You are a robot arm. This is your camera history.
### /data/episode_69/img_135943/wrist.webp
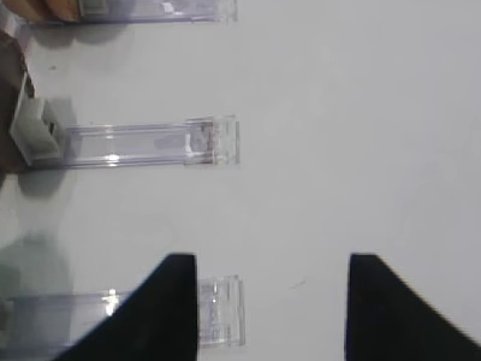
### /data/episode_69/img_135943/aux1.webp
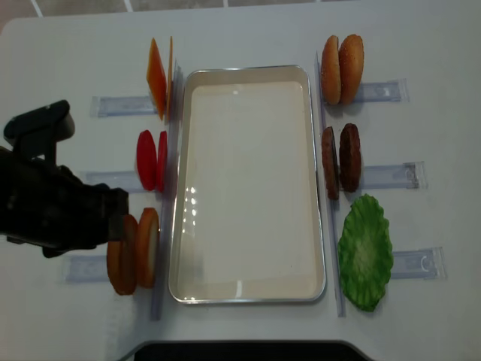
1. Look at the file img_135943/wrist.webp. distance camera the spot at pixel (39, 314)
315 mm
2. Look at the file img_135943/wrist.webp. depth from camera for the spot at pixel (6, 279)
329 mm
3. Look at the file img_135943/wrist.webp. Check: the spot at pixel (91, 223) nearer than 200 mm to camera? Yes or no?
no
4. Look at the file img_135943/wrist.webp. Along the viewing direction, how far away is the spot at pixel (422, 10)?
467 mm
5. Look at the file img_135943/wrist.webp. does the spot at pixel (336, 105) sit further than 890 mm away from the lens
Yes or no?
no
